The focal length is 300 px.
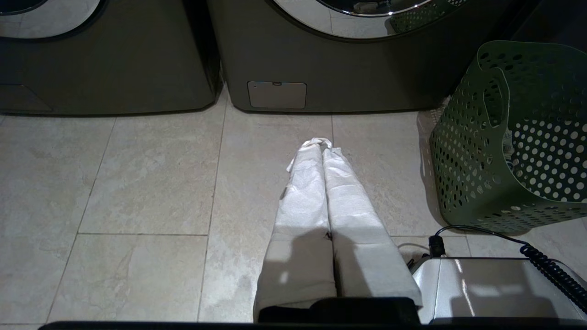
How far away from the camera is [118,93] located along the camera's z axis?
798 millimetres

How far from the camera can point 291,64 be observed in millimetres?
728

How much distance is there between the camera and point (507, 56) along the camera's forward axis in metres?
0.675

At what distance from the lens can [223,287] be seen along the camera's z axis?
27.11 inches

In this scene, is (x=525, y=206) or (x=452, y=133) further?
(x=452, y=133)

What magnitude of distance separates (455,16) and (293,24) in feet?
1.147

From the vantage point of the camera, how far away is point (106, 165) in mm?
824

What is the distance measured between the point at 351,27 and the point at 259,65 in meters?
0.235

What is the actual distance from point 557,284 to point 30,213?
1.142 m

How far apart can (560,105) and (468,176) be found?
0.311m

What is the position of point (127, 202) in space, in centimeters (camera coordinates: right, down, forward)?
(-43.6, 9.3, 77.8)

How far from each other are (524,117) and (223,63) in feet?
2.648

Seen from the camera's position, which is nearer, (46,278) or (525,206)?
(525,206)

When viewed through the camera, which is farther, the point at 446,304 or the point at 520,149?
the point at 520,149

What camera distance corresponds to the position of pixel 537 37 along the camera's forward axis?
2.234 ft

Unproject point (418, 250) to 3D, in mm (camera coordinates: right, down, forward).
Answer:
(314, 207, 737)

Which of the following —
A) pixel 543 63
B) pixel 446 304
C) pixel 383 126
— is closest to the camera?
pixel 446 304

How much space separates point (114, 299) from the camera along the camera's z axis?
67.1cm

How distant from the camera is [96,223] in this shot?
2.465 feet

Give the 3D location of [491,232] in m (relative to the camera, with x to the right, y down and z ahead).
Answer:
(0.509, 0.167, 0.751)

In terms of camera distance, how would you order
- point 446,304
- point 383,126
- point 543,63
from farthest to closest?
point 383,126 > point 543,63 > point 446,304

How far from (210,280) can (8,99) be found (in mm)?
743

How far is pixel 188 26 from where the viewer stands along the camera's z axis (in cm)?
65.6
